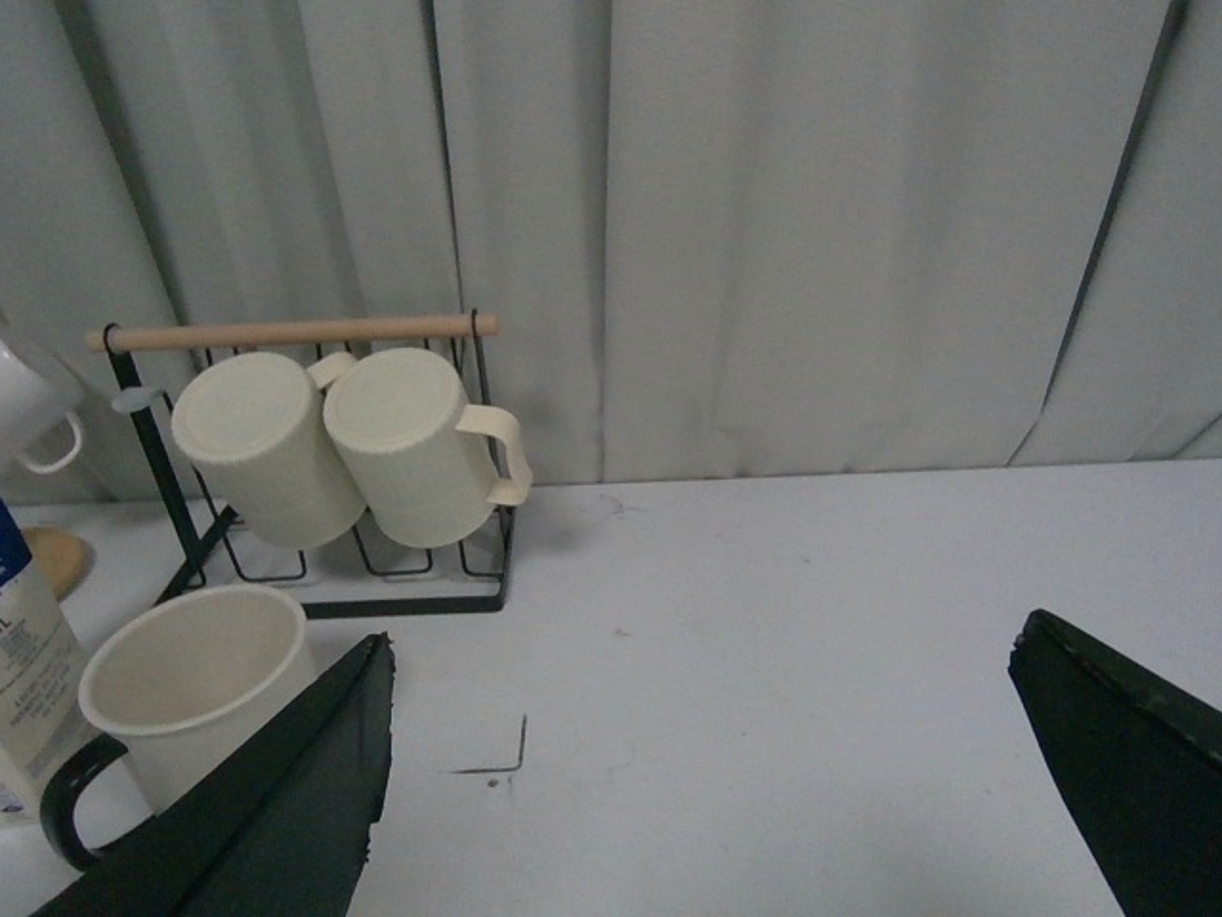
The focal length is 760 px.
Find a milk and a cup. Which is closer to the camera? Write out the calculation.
Milk: pixel (44, 726), depth ≈ 34.9 cm
Cup: pixel (409, 438), depth ≈ 38.9 cm
Compare the depths: 34.9 < 38.9
Closer to the camera: milk
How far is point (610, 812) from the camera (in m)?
0.364
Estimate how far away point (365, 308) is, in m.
0.523
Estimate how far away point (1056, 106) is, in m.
0.455
